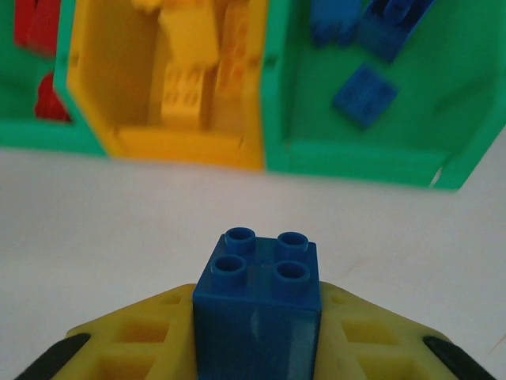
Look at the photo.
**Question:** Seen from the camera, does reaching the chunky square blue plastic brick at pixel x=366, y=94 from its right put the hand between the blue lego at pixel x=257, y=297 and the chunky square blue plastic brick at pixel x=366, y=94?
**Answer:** No.

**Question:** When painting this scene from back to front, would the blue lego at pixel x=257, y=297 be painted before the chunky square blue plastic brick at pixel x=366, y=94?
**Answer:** No.

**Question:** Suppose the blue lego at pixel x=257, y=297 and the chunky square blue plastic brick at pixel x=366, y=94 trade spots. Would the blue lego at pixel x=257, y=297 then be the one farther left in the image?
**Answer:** No.

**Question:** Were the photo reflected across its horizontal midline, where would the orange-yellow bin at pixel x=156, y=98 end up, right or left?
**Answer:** Left.

